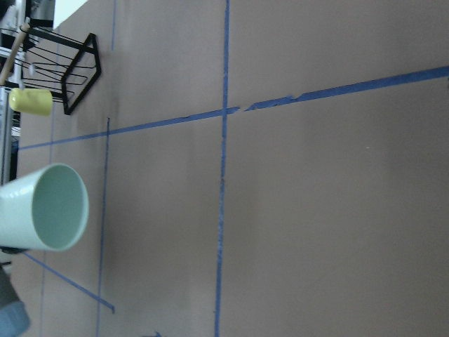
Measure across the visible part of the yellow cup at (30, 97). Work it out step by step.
True span ~ 6.3 cm
Edges: (29, 112), (32, 88)
Span in the image = sqrt((32 - 29)**2 + (112 - 88)**2) = 24 px
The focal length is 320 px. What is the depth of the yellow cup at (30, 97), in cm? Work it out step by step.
Distance from the camera = focal length * true span / span in the image = 320 * 6.3 / 24 = 84.0 cm
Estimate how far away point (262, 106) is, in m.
0.47
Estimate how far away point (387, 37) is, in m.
0.35
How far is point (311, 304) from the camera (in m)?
0.39
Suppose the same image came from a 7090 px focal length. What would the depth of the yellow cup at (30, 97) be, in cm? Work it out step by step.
Distance from the camera = focal length * true span / span in the image = 7090 * 6.3 / 24 = 1861.1 cm
